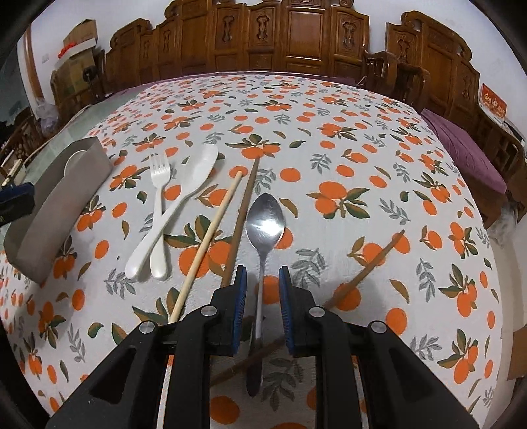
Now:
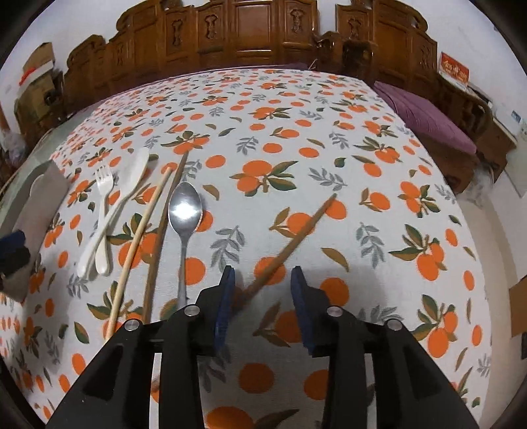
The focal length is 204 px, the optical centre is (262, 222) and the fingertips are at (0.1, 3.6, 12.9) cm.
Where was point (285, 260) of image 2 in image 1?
[358, 287]
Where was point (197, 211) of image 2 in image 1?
[280, 228]
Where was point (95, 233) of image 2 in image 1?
[150, 229]
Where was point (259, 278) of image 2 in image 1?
[333, 301]
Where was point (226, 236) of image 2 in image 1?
[307, 257]
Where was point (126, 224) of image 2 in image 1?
[189, 226]
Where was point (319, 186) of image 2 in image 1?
[389, 218]
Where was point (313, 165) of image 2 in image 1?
[382, 196]
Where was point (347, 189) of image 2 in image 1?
[410, 224]
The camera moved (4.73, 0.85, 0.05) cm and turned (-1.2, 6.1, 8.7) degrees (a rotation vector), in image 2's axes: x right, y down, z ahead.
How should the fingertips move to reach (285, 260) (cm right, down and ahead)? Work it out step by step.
Same point in image 1: (358, 287)
Lens distortion: too large to triangulate
Depth: about 13.6 cm
Right of the camera = (x - centre x) * depth / focal length = (285 - 262) * 13.6 / 204 = 1.5 cm
Down from the camera = (y - centre y) * depth / focal length = (260 - 222) * 13.6 / 204 = 2.5 cm
Offset = (right, down, depth) - fingertips = (1.5, 2.5, 13.6) - (0.1, 3.6, 12.9) = (1.4, -1.1, 0.7) cm
Between the fingers? maybe
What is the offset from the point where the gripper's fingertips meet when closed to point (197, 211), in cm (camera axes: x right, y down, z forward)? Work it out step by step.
Same point in image 1: (280, 228)
Lens distortion: small
With the camera's turn undone = (280, 228) rotated by (1.2, -6.1, -8.7) degrees = (259, 223)
Shift in x = 259 - 197 = 62 px
Pixels from centre = 259 - 262 = -3 px
Depth = (focal length * move right - pixels from centre * move ahead) / shift = (204 * 4.73 - (-3) * 0.05) / 62 = (964.92 - (-0.15)) / 62 = 965.07 / 62 = 15.6 cm
Right of the camera: about -5.2 cm
Down from the camera: about -0.9 cm
Offset = (right, down, depth) - fingertips = (-5.2, -0.9, 15.6) - (0.1, 3.6, 12.9) = (-5.3, -4.5, 2.7) cm
Between the fingers? no
